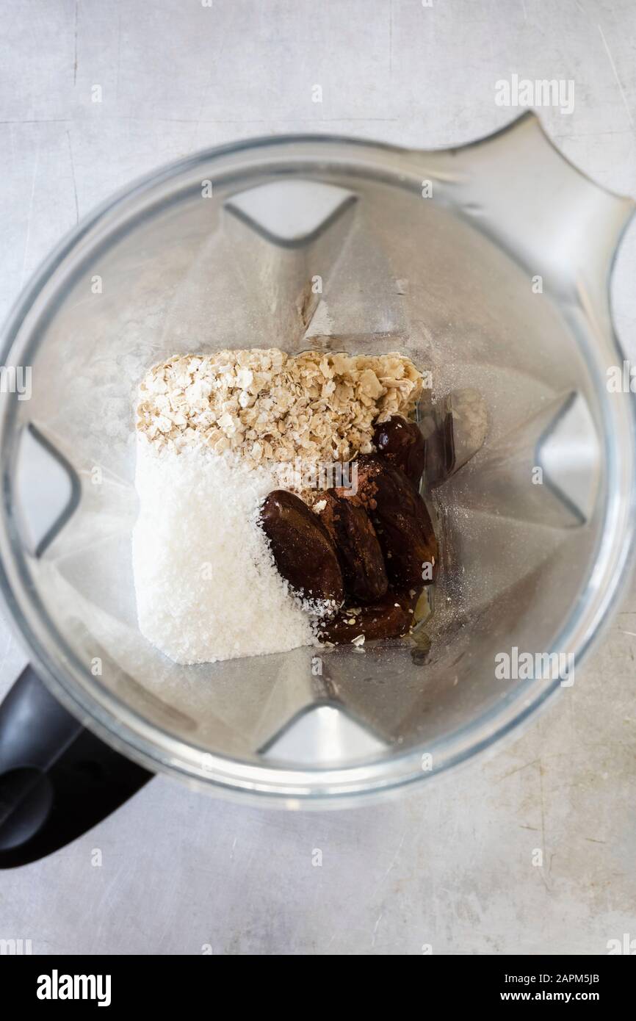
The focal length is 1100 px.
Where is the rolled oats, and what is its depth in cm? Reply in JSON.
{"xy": [276, 401], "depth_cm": 34.0}
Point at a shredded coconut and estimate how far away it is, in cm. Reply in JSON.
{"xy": [208, 559], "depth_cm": 33.0}
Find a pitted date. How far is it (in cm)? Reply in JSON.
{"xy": [301, 547], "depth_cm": 33.4}
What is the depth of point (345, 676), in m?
0.336
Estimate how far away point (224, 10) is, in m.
0.400
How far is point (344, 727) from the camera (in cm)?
29.5
